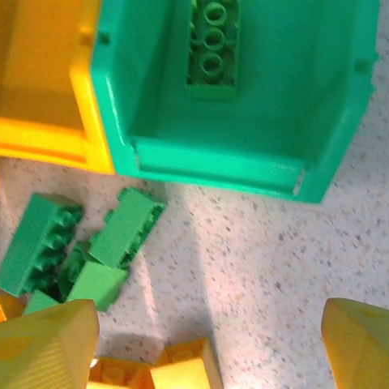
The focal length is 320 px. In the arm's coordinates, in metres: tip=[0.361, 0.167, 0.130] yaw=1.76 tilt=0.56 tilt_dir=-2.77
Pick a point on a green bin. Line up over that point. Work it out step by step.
Green bin: at (325, 122)
Where the gripper would land: (229, 266)
Gap right in the picture ≈ 0.050 m
Gap up in the picture ≈ 0.075 m
Picture right, in the arm's axes = (cos(yaw), sin(yaw)) = (cos(1.76), sin(1.76)) = (-0.188, 0.982)
Picture up, in the arm's axes = (-sin(yaw), cos(yaw)) = (-0.982, -0.188)
Move = gap right × picture right + gap up × picture up = 0.050 × (-0.188, 0.982) + 0.075 × (-0.982, -0.188) = (-0.083, 0.035) m
Target = tip + move = (0.361, 0.167) + (-0.083, 0.035) = (0.278, 0.202) m
Distance to move = √((-0.083)² + 0.035²) = 0.090 m
Lined up to begin with (within 0.02 m)? 0.090 ≥ 0.02, so no
